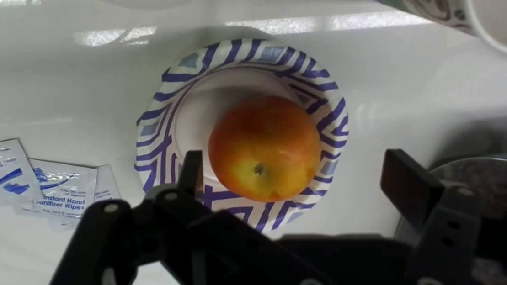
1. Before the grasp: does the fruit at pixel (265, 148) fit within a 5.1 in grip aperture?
yes
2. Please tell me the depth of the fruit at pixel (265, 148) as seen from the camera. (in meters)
0.204 m
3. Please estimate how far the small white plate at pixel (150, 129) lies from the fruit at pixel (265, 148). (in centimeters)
7.1 cm
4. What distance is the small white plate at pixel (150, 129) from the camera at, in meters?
0.204 m
